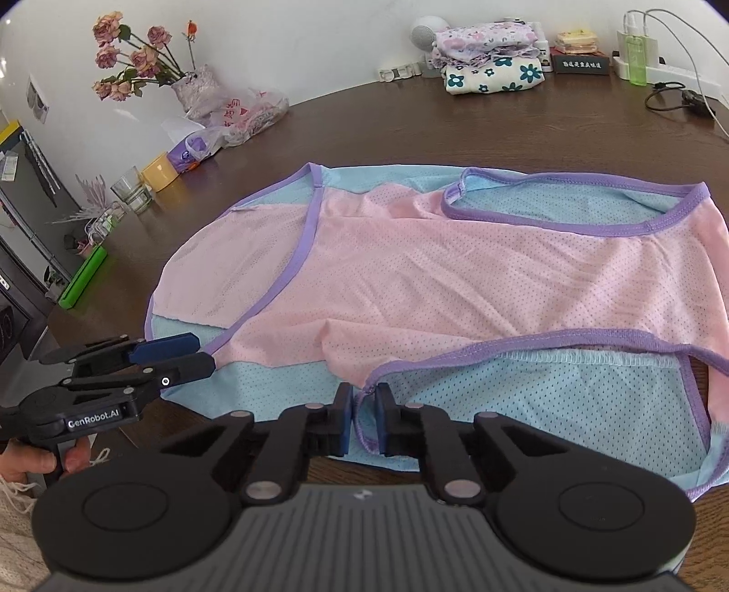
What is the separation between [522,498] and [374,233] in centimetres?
22.7

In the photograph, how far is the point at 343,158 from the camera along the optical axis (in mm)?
395

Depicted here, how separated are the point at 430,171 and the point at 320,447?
0.271 meters

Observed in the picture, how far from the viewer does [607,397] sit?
128 mm

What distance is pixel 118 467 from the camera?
5.2cm

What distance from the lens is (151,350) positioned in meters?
0.216

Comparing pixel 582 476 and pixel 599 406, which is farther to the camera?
pixel 599 406

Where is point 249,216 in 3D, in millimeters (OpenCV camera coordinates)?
(-134, -107, 370)

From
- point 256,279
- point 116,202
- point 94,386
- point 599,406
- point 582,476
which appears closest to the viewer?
point 582,476

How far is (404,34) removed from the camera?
542mm

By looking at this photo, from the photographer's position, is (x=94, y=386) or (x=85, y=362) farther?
(x=85, y=362)

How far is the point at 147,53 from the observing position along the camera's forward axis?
1.838ft

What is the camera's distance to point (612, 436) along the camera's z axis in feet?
0.381

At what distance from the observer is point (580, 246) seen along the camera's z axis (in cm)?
18.3

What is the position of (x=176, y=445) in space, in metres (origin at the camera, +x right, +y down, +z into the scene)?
(-0.047, 0.034, 0.070)

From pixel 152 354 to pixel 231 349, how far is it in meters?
0.063

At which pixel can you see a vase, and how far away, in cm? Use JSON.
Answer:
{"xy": [199, 93], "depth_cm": 72.8}

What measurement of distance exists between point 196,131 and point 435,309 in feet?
2.667
